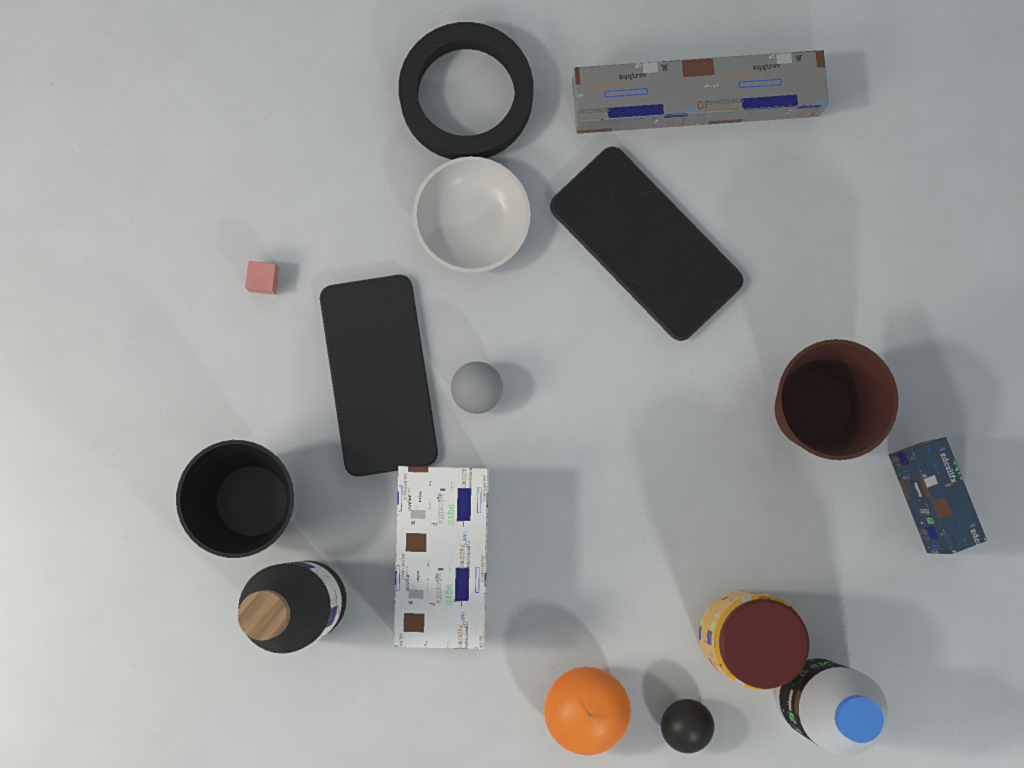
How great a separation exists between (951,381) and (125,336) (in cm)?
64.1

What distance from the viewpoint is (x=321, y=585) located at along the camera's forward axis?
1.054 metres

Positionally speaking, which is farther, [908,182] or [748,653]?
[908,182]

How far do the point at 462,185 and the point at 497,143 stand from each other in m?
0.044

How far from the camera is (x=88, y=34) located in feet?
4.029

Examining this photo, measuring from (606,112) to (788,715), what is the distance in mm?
471

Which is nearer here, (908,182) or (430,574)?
(430,574)

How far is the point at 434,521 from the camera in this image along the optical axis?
1.118m

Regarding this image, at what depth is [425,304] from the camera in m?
1.210

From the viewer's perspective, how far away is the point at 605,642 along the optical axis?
118.7 centimetres

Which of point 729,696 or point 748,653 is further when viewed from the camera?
point 729,696

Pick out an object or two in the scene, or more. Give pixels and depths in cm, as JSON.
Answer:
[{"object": "cup", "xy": [837, 400], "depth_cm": 120.2}, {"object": "box", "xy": [937, 497], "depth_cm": 113.2}]

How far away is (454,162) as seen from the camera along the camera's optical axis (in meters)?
1.196

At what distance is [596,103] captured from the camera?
1.189 metres

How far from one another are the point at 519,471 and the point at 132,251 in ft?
1.136

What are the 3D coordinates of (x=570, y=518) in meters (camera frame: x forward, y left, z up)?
(1.195, -0.045, -0.103)

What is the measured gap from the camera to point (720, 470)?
1.200 meters

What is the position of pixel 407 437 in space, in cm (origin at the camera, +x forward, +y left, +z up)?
(119.2, 8.0, -4.1)
